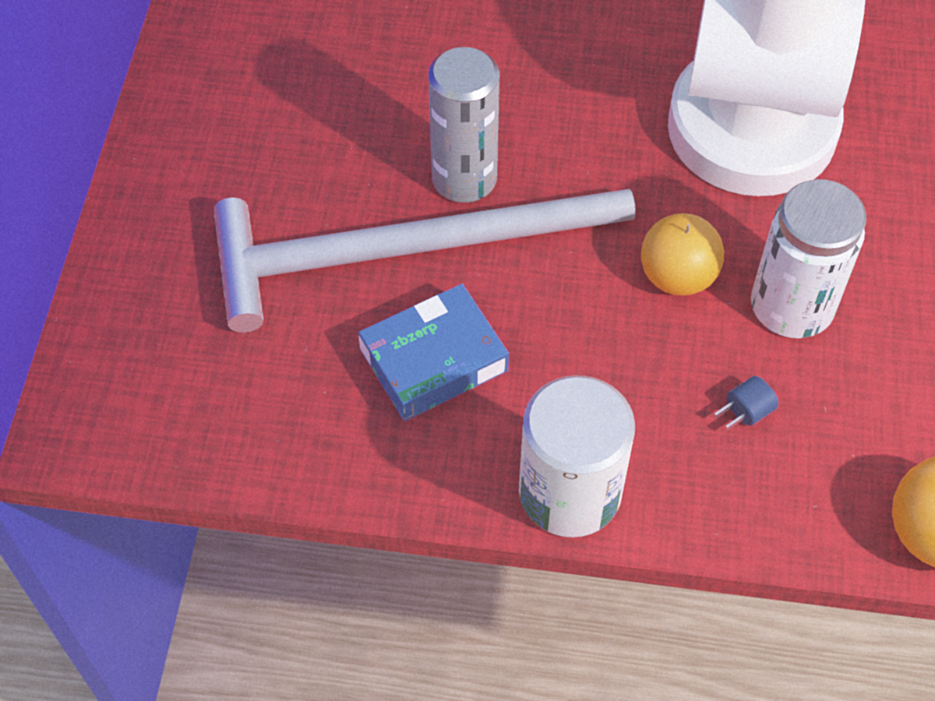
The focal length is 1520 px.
Q: distance between the jar seen at [808, 258] and the box seen at [433, 351]? 280 millimeters
Give an estimate of the distance between the plug seen at [750, 402] and the can seen at [463, 123]. 298 millimeters
what is distance of the can seen at [463, 123] to the camera 1142 millimeters
Is the camera more than 2000 millimeters away from the box seen at [433, 351]? no
How much distance separates the camera from the jar seen at [808, 258]? 1076 millimeters
I need the actual distance from pixel [566, 533] to pixel [240, 325], not the on-screen one. 299 millimeters
camera to the plug seen at [750, 402] distance pls 1111 millimeters
At what distance from the camera does pixel [240, 325] appear? 1162 millimeters
